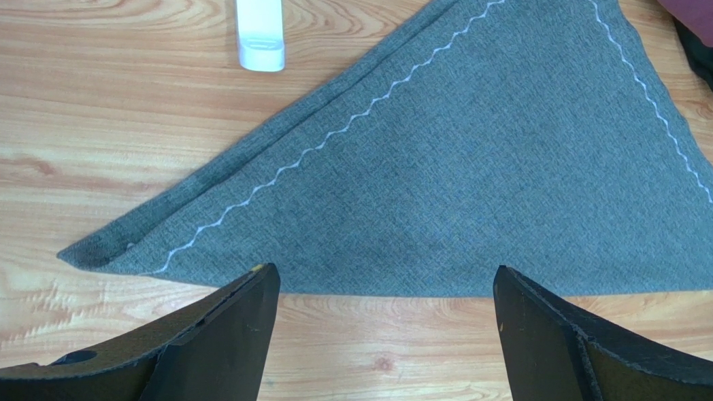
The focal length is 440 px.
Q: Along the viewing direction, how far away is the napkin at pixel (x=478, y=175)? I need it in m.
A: 0.369 metres
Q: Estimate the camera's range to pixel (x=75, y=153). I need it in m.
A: 0.295 metres
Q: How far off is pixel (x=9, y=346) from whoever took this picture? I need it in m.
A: 0.287 metres
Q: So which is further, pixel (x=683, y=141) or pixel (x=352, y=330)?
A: pixel (x=683, y=141)
